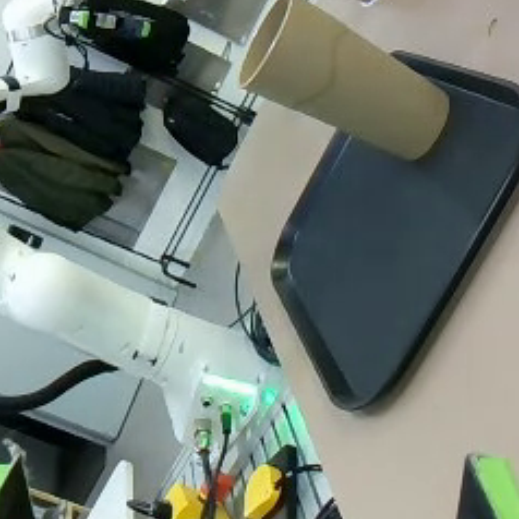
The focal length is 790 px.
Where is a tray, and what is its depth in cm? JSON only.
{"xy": [384, 236], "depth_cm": 63.7}
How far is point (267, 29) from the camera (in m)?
0.631
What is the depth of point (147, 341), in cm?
105.7
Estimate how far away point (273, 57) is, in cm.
56.5
